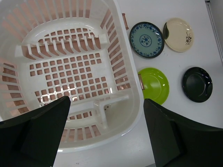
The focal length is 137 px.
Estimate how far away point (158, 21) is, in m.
0.574
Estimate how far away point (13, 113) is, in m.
0.304
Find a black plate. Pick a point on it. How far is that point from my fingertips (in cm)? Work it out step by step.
Where the fingertips would meet: at (105, 100), depth: about 14.9 cm
Black plate: at (197, 84), depth: about 57.2 cm
Forward = object depth - fingertip depth = 57.2 - 14.9 = 42.3 cm
Right of the fingertips: about 37.0 cm
Down from the fingertips: about -1.7 cm
Distance = sqrt(forward^2 + right^2 + down^2) = sqrt(42.3^2 + 37.0^2 + (-1.7)^2) = 56.2 cm
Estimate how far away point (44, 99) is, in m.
0.429
